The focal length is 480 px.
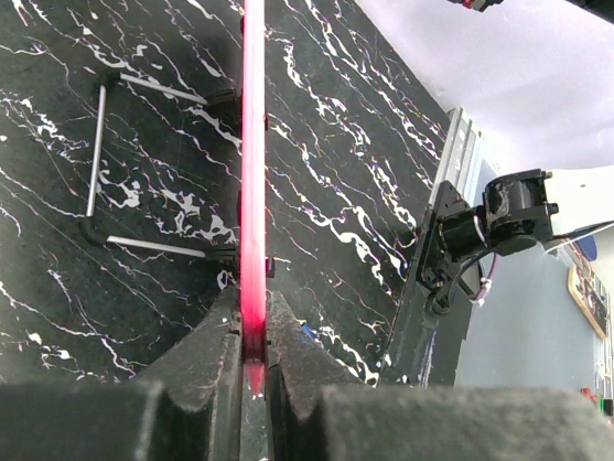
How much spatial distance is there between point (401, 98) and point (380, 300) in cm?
34.0

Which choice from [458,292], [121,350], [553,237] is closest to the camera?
[121,350]

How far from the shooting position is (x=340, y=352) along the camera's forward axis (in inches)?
19.25

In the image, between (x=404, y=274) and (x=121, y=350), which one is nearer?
(x=121, y=350)

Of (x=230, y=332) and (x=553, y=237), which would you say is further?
(x=553, y=237)

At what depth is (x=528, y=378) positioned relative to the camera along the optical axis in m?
0.75

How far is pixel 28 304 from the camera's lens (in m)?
0.30

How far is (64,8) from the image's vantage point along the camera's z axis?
39.1 centimetres

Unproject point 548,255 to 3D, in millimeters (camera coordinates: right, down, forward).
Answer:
(456, 48, 947)

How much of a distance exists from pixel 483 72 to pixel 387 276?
0.43 meters

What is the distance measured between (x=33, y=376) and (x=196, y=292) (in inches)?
5.55

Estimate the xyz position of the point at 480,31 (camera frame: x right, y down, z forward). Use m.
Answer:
(0.262, -0.304, 0.758)

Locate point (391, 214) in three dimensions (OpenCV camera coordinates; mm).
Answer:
(108, -20, 629)

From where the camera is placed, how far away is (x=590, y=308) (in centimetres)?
100.1

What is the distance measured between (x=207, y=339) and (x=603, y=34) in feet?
2.69

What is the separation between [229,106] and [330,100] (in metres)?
0.17

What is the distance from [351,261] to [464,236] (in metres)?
0.19

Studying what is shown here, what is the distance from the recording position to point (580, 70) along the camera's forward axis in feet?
2.50

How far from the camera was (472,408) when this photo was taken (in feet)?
0.11

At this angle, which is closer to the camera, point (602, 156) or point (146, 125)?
point (146, 125)

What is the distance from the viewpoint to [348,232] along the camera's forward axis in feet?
1.83

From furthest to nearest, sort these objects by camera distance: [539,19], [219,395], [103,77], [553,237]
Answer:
1. [539,19]
2. [553,237]
3. [103,77]
4. [219,395]

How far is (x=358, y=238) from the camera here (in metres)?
0.57
